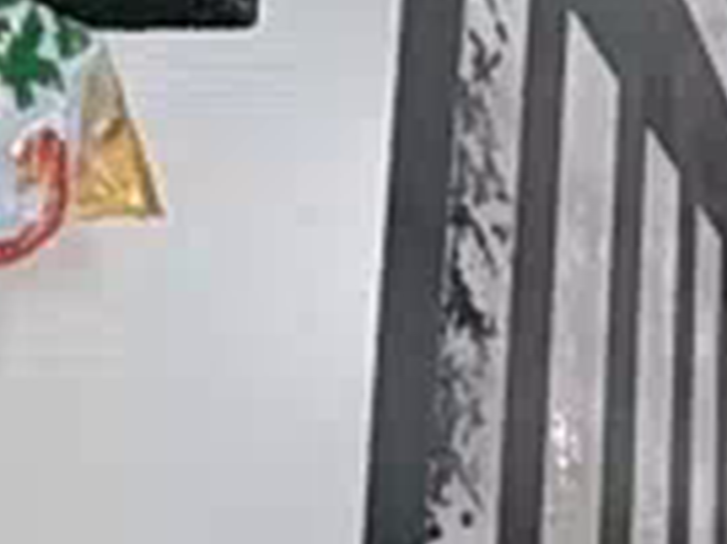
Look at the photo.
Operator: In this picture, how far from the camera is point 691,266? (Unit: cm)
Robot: About 500.3 cm.
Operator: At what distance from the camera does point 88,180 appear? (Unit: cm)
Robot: About 47.0 cm.
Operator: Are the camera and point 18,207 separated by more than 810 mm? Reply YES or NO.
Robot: NO.
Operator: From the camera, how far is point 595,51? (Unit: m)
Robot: About 3.811 m.
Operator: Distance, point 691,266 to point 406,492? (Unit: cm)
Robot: About 288.5 cm.
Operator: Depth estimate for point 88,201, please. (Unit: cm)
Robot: About 47.2 cm.
